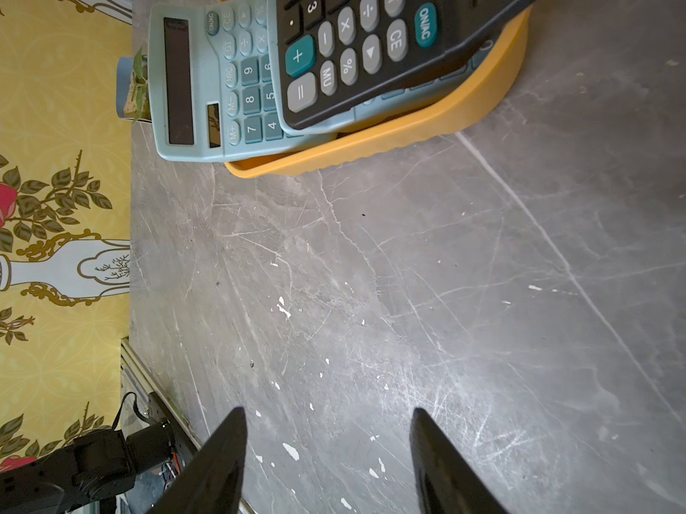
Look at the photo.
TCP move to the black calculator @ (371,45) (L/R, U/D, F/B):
right: 2.4cm, up: 11.4cm and forward: 12.3cm
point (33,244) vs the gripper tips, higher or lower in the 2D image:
higher
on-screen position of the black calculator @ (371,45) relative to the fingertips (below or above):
above
